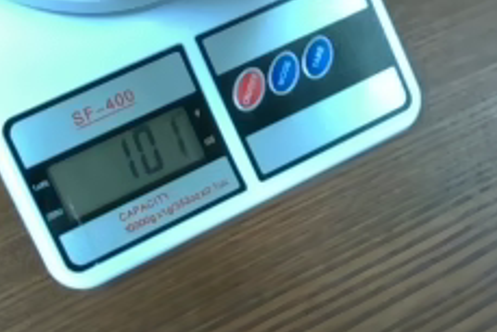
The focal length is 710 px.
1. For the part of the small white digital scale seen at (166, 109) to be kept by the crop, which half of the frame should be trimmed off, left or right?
Right.
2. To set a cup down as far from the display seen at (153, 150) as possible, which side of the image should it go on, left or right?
Right.
